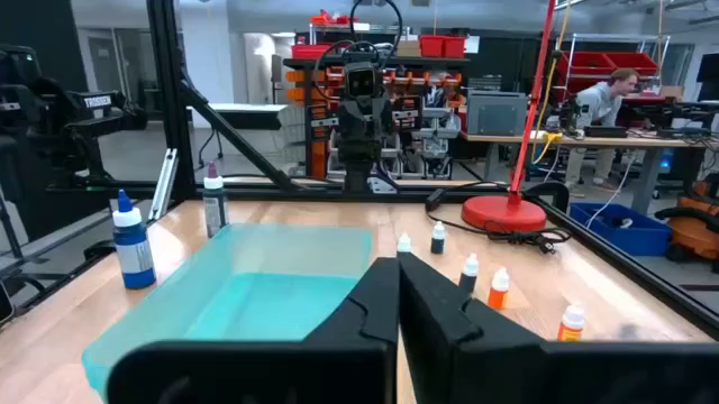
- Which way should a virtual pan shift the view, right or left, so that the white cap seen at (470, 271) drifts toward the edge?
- left
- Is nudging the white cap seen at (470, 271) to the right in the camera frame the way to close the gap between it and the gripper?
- no
